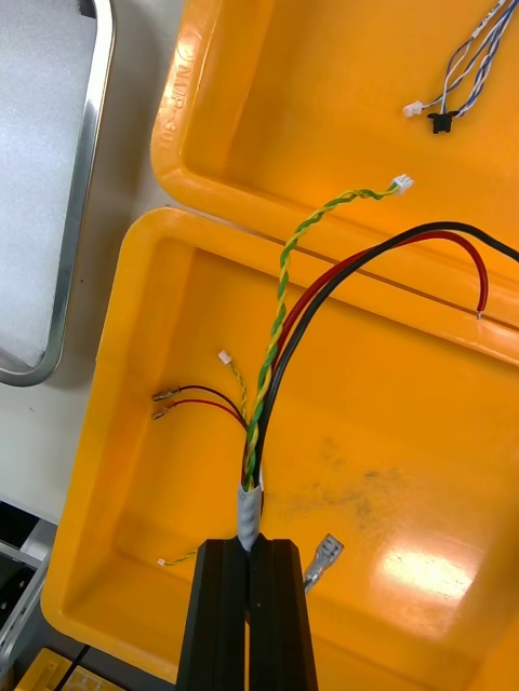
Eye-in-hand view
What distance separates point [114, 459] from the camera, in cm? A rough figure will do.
About 28cm
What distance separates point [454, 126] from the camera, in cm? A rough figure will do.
About 23cm
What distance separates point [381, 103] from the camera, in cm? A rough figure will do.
About 23cm
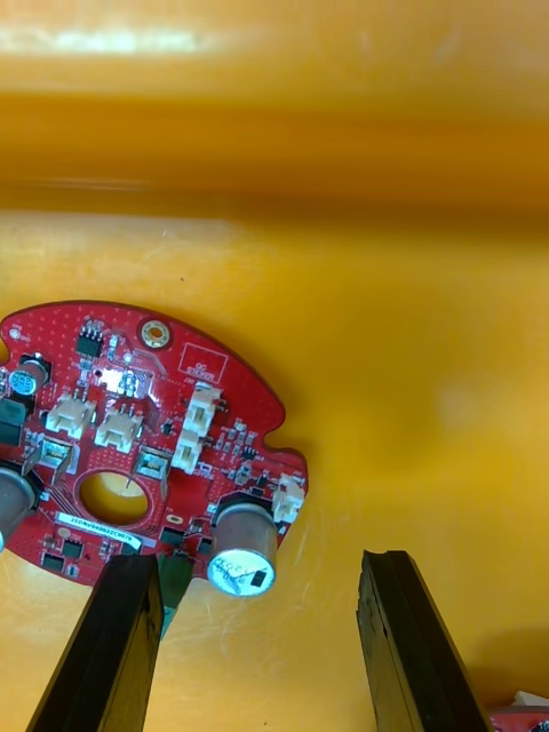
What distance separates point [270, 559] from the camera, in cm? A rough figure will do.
About 11cm
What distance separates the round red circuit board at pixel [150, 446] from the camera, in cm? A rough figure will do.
About 12cm
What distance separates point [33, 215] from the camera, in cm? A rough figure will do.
About 11cm
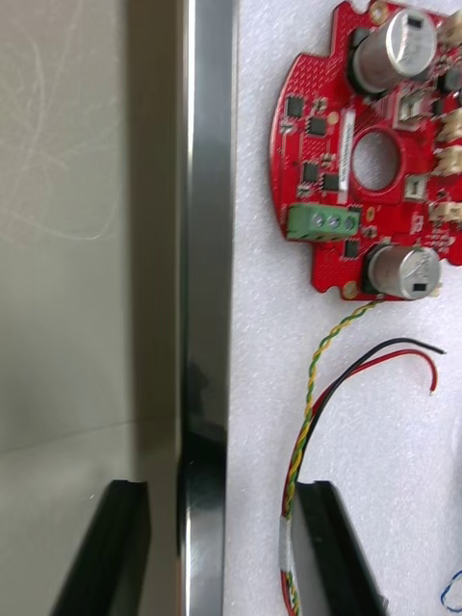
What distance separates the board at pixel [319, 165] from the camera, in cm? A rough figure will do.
About 12cm
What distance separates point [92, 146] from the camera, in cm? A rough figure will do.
About 9cm
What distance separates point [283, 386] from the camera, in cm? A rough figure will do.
About 14cm
